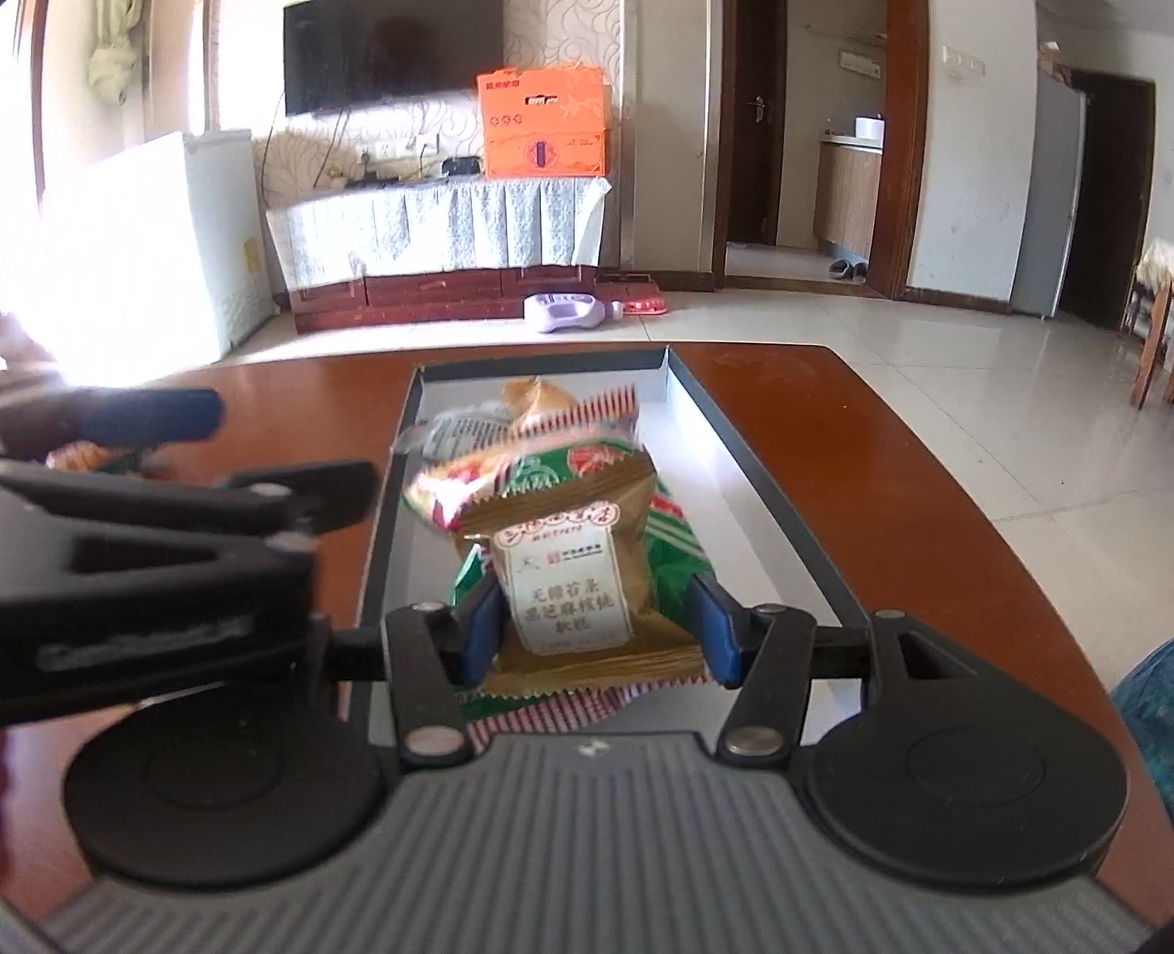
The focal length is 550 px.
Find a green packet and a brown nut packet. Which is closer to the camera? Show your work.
Green packet: at (536, 468), depth ≈ 14.1 cm
Brown nut packet: at (569, 544), depth ≈ 11.4 cm
Depths: 11.4 < 14.1
Answer: brown nut packet
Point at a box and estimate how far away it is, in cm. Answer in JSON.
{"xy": [544, 120], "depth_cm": 152.8}
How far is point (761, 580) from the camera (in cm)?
23.4
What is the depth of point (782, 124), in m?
2.956
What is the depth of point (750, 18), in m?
2.569
